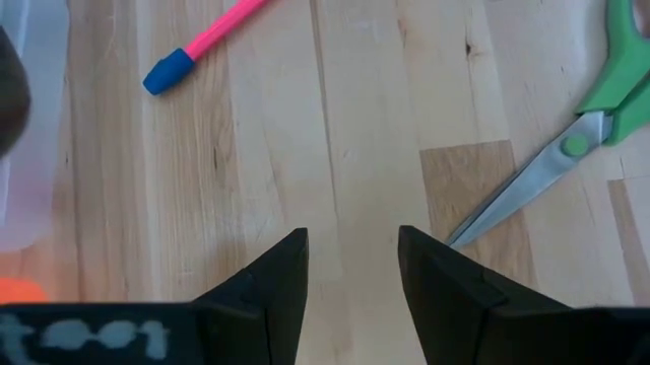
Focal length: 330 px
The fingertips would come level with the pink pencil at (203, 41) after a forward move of 7.5 centimetres.
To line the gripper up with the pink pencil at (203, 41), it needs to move 7.0 centimetres to the left.
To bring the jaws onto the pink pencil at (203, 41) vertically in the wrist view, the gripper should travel 6.7 centimetres up.
